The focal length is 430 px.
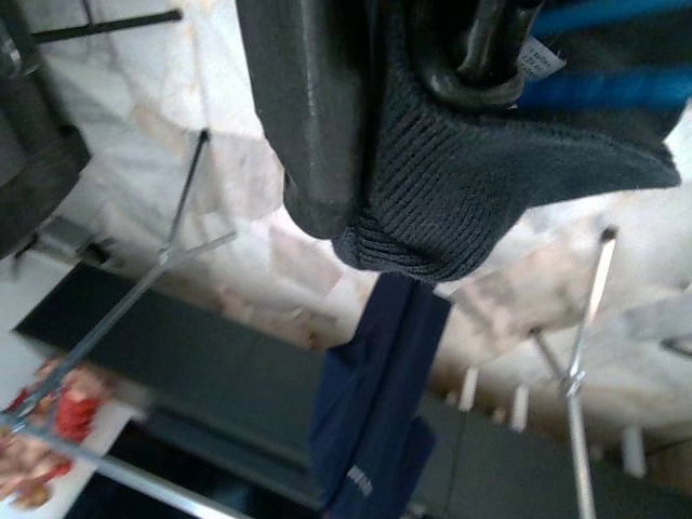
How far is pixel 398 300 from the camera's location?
34.57 inches

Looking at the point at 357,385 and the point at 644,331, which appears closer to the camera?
the point at 357,385

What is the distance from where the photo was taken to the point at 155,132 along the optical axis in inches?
47.13

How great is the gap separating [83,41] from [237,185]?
0.50 meters

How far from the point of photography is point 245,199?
4.186 feet

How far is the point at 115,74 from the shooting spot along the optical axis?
1.09 m

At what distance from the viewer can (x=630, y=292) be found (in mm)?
1054

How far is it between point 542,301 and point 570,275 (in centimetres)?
12.3

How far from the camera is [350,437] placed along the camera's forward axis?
75.1 centimetres

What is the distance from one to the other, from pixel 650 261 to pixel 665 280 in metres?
0.07

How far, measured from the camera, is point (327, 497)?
71.9 cm

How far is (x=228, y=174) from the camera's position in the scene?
1.22 m

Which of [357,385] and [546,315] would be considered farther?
[546,315]

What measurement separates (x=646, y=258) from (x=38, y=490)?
5.937 ft

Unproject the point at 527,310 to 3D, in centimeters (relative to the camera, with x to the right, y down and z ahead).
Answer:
(51.2, 12.3, 121.6)

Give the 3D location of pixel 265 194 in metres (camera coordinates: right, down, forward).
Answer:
(-0.231, -0.209, 1.230)

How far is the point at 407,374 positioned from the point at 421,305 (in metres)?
0.15

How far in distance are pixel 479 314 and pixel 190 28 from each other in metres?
1.06

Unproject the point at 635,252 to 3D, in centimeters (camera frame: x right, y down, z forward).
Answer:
(65.9, -3.4, 97.3)

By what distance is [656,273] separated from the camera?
0.99 meters
